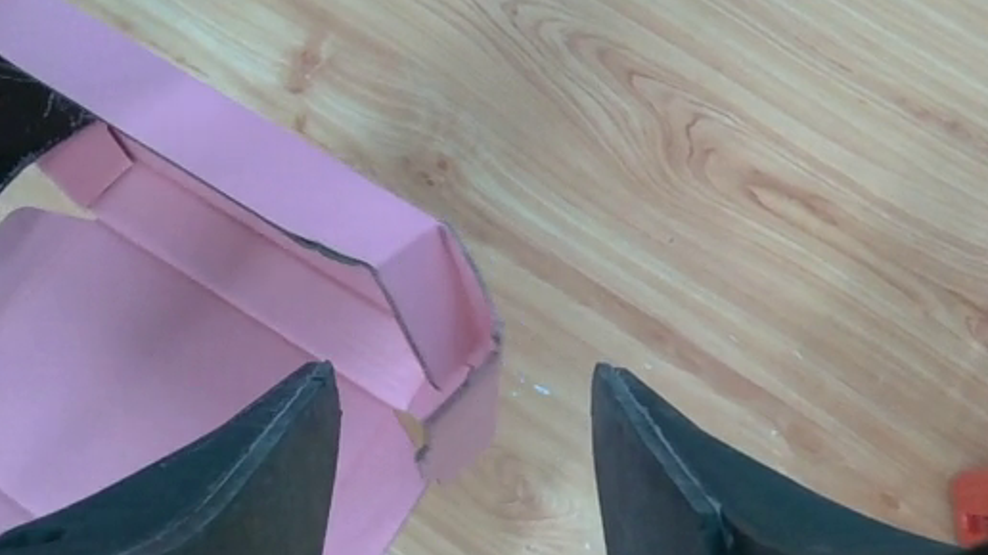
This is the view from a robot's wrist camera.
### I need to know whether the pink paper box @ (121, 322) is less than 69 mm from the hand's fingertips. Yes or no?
no

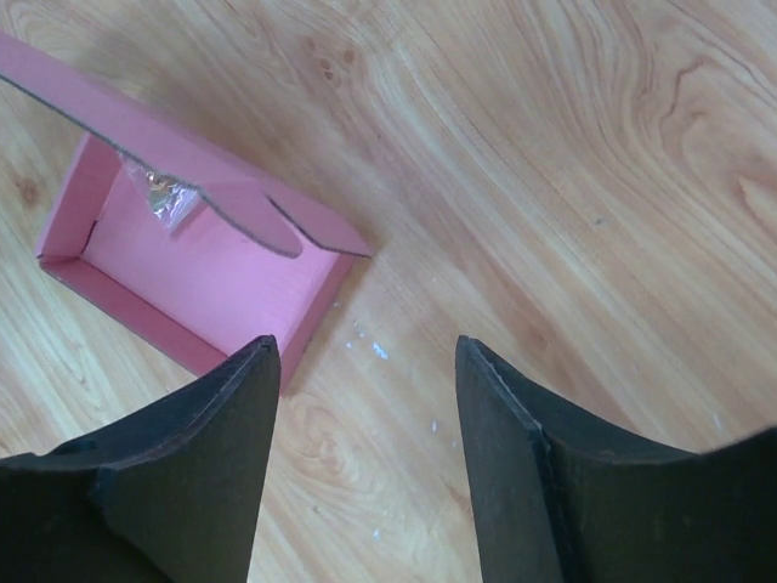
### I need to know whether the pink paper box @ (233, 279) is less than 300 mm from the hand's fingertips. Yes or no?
yes

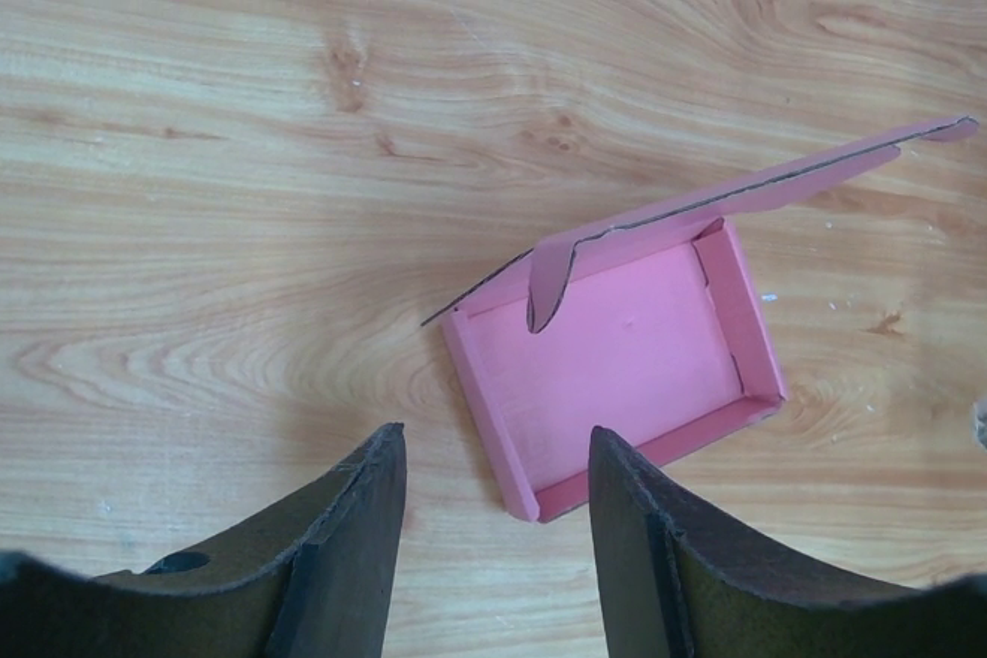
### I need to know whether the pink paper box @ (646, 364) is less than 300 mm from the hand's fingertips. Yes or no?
yes

